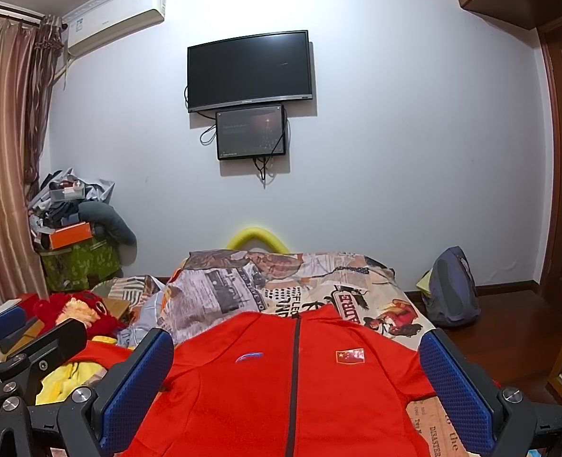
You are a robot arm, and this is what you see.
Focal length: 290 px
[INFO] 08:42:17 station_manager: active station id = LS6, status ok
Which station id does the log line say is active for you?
LS6
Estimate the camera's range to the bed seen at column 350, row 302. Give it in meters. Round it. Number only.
0.8
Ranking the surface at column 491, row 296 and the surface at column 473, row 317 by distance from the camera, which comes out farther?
surface at column 491, row 296
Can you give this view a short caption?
A bedroom with clothing laid out below wall-mounted screens
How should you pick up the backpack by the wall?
Grip it by its top and lift gently.
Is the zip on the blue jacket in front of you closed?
The jacket is red, not blue; its zip looks closed.
